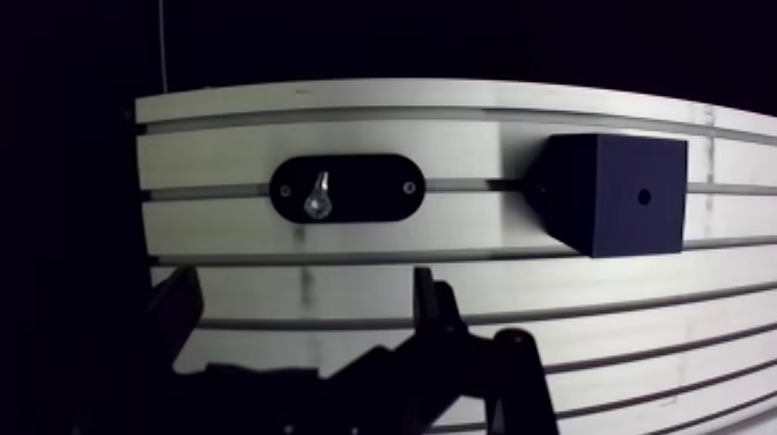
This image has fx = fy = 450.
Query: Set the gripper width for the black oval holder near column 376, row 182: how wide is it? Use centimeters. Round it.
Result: 4 centimeters
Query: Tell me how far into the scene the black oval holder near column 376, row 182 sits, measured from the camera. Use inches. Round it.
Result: 11 inches
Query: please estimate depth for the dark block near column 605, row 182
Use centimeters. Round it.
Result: 24 centimeters
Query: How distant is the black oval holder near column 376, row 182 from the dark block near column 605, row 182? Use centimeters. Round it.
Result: 15 centimeters
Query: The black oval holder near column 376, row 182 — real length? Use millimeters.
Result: 104 millimeters
